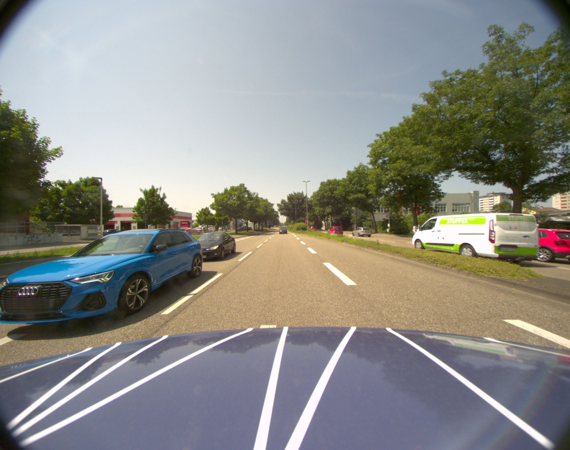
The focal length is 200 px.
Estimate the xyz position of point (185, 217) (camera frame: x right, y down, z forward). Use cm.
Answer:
(-3583, -351, 7136)

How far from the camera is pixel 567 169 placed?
39.7 ft

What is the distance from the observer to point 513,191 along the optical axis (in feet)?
50.9

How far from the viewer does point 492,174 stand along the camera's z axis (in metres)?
15.3

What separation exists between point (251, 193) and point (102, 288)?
41.1 meters

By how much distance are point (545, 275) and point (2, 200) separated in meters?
20.9

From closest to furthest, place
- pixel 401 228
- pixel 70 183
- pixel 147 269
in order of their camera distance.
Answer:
pixel 147 269
pixel 70 183
pixel 401 228

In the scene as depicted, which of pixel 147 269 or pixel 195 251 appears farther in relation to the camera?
pixel 195 251

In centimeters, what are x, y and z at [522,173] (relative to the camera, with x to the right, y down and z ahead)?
(1715, -387, 1451)

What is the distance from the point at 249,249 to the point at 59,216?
2981 cm

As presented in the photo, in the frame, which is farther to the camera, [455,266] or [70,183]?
[70,183]

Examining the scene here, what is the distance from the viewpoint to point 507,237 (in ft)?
22.0

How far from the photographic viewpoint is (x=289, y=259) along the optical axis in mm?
10198

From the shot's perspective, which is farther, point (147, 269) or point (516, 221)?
point (516, 221)

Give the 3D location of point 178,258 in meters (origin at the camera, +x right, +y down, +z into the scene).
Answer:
(-2.94, 0.86, 5.43)

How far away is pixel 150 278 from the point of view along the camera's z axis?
4.24m

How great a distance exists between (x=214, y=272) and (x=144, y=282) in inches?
147

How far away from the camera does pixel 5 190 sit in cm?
864

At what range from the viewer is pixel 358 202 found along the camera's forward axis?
4001 cm

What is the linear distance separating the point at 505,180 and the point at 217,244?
2190 cm

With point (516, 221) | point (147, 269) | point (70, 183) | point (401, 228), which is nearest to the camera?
point (147, 269)

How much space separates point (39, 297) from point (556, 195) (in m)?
27.6

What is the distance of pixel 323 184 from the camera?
2475 inches
